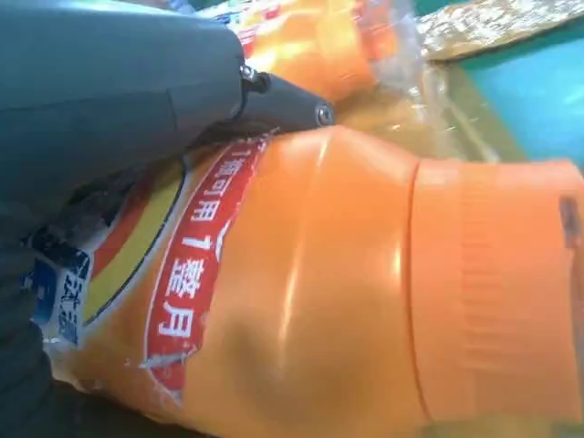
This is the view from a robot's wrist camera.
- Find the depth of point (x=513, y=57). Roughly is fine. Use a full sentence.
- The camera is separated from point (x=513, y=57) by 271 millimeters.
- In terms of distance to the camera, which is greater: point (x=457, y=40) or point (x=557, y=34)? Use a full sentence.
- Of point (x=457, y=40) and point (x=557, y=34), the camera is farther from point (x=457, y=40).
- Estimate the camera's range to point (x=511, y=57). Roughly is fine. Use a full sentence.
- Seen from the camera, point (x=511, y=57) lies at a depth of 272 millimeters.
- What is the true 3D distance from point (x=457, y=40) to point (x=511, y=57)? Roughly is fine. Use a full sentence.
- A straight line from point (x=457, y=40) to point (x=511, y=57) would be 59 millimeters long.
